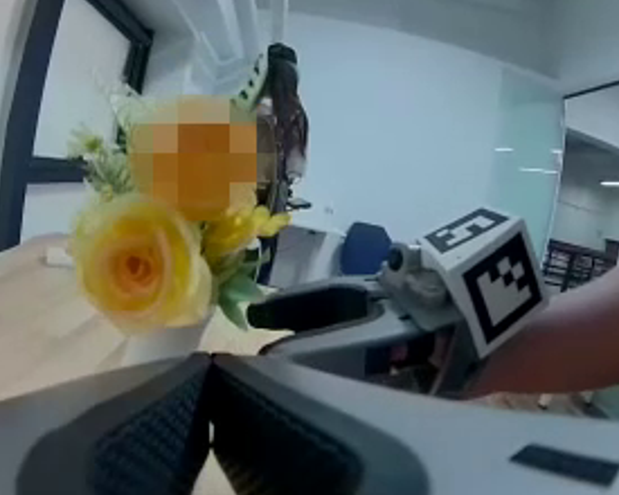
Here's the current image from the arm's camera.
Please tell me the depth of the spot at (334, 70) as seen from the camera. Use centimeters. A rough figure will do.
Maybe 263 centimeters.
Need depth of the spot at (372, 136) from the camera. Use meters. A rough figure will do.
Estimated at 2.76 meters.
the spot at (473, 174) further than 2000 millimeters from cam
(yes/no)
yes
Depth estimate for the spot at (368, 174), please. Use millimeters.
About 2812 millimeters.
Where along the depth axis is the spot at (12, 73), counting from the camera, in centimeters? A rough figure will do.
Approximately 75 centimeters.
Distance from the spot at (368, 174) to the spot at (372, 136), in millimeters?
Close to 316 millimeters.
